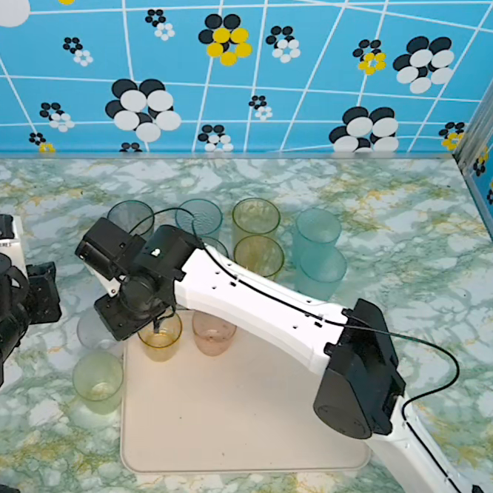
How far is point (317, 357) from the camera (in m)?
0.535
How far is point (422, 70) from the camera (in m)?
1.101
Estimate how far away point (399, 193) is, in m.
1.165
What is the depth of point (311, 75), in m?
1.120
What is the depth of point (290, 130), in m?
1.224
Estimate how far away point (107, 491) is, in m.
0.802
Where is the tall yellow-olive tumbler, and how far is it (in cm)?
(253, 212), 97.6 cm
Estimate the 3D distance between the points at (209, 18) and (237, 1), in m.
0.059
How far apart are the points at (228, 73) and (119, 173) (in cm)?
31.7
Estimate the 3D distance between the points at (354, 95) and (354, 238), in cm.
30.2
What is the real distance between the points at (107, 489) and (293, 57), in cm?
83.7
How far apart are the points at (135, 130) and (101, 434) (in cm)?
64.6
